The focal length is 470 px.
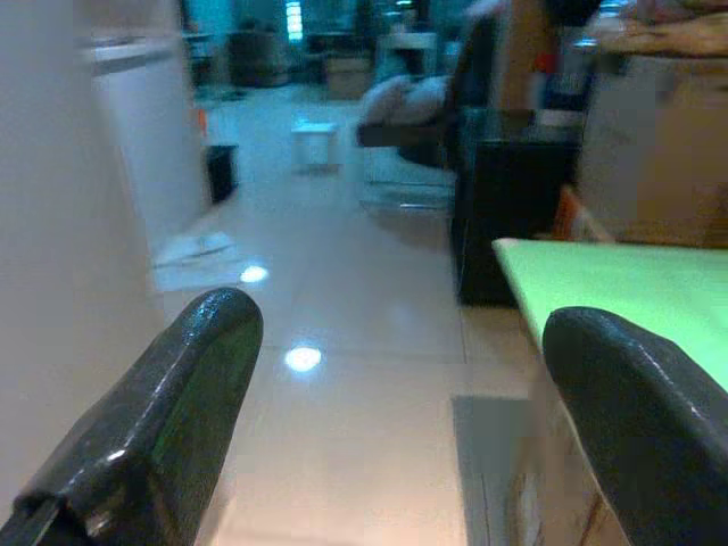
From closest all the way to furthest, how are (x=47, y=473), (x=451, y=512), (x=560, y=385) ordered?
(x=47, y=473)
(x=560, y=385)
(x=451, y=512)

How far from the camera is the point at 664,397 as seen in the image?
67 mm

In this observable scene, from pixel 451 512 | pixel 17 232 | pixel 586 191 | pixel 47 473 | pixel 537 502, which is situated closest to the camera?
pixel 47 473

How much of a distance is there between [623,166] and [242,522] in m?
1.033

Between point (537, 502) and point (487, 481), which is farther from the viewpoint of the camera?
point (487, 481)

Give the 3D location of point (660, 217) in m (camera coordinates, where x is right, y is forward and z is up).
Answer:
(0.565, 0.885, 0.117)

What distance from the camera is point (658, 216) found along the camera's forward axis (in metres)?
0.885

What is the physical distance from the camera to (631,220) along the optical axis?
895 mm

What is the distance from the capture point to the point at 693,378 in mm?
69

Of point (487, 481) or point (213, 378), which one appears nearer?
point (213, 378)

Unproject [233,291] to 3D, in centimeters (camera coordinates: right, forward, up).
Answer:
(-2.9, 9.9, -0.3)

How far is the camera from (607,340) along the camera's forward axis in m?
0.081

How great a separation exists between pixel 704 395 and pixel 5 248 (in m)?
0.511

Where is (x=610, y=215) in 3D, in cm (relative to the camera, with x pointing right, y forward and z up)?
(51.3, 97.1, 13.3)

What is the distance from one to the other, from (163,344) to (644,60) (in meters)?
1.065

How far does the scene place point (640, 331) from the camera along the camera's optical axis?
8.1 cm

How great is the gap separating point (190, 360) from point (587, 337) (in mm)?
71

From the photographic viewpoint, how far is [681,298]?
578 mm

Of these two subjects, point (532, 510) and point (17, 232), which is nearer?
point (17, 232)

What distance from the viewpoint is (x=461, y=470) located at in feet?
3.256

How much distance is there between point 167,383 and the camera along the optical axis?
0.216ft

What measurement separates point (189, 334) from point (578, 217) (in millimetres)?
1149
